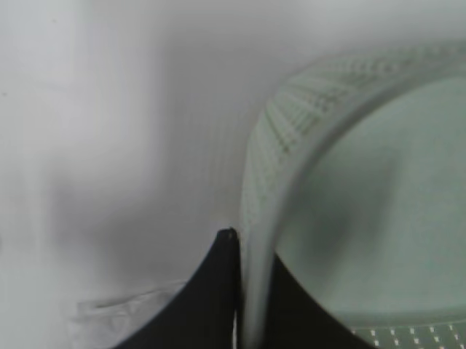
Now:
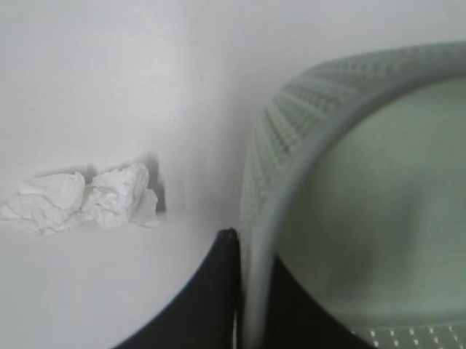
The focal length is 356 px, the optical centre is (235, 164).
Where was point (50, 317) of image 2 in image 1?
out of view
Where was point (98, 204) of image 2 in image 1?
out of view
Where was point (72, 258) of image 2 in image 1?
out of view
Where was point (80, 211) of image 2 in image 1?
out of view
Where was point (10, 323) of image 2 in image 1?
out of view
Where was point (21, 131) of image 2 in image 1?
out of view
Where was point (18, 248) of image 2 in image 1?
out of view
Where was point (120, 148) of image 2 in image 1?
out of view
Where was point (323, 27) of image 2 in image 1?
out of view
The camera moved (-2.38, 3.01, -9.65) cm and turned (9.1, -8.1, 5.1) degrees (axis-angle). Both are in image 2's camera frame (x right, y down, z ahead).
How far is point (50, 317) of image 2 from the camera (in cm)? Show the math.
In image 1: out of view, so can't triangulate
Depth ≈ 25.5 cm
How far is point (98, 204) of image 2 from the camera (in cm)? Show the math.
In image 1: out of view, so can't triangulate
Depth ≈ 22.2 cm
